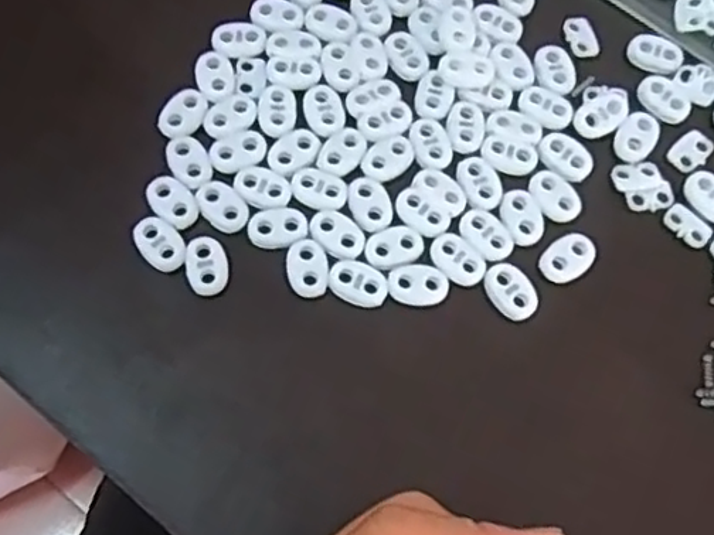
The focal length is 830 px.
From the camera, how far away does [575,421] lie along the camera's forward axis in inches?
12.10

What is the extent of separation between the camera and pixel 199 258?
30.7cm

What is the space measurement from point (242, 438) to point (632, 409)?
0.465 ft

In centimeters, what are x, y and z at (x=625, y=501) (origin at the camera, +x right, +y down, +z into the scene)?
(9.4, 8.3, 30.0)

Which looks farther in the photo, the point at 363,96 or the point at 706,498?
the point at 363,96

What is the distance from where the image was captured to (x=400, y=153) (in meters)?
0.329

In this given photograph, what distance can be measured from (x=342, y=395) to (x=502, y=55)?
0.155 metres

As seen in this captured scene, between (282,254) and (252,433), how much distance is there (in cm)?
6.7

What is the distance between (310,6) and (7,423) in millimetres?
411

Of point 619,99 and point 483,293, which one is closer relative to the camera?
point 483,293

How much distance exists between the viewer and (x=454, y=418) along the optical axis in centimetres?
30.4

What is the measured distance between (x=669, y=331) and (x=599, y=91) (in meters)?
0.102

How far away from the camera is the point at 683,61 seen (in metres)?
0.355

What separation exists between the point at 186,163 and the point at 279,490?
0.128m

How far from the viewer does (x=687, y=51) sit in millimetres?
356

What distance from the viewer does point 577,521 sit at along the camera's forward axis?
297 millimetres

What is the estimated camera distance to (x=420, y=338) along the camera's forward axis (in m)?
0.310

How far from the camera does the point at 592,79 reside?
349 mm

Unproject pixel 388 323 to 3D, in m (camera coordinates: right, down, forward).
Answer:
(0.011, 0.021, 0.310)

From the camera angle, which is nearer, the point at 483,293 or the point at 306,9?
the point at 483,293

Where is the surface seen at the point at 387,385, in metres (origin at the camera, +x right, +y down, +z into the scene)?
(0.011, 0.043, 0.305)
